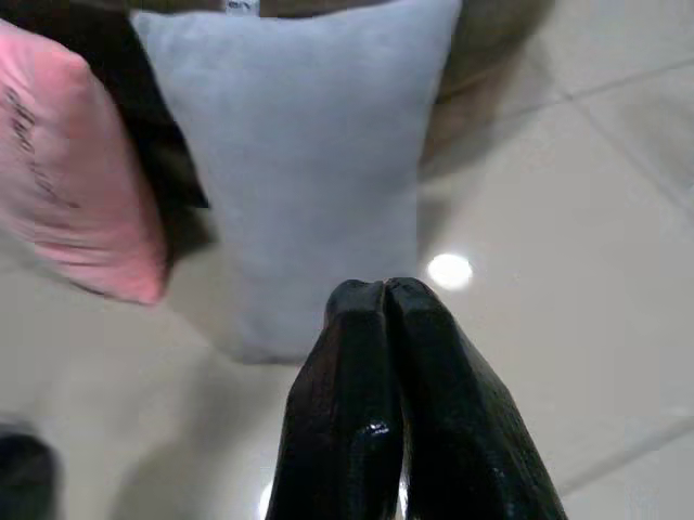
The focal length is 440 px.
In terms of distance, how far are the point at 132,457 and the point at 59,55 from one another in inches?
17.97

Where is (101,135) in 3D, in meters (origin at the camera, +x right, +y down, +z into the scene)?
(-0.248, -0.123, 0.443)

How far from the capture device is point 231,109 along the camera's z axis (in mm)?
380

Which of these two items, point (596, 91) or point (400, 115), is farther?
point (596, 91)

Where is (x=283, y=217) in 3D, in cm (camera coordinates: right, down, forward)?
(-6.1, -3.9, 42.6)

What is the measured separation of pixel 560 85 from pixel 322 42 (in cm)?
71.2

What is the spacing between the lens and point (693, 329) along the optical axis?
2.209ft

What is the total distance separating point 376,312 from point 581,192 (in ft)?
2.758

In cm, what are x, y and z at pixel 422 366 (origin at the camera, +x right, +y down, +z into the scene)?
(1.1, 1.6, 6.6)

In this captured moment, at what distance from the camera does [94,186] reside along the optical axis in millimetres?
480

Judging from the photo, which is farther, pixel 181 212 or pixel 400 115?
pixel 181 212

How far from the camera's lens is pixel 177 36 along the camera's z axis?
0.376m

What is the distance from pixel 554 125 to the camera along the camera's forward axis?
0.852 m

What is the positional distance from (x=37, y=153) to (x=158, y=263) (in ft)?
0.776

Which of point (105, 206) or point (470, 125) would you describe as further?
point (470, 125)

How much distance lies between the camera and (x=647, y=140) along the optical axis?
84.3cm

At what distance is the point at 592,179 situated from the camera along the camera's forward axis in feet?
2.634

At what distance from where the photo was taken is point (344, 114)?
0.390 meters

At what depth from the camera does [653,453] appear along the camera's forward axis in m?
0.567

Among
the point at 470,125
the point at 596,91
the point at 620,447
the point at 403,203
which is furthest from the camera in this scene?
the point at 596,91

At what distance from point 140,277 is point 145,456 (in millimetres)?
232

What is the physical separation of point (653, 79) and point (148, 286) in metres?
1.052

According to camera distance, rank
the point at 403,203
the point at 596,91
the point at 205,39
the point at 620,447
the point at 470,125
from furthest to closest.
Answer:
the point at 596,91 > the point at 470,125 > the point at 620,447 > the point at 403,203 > the point at 205,39
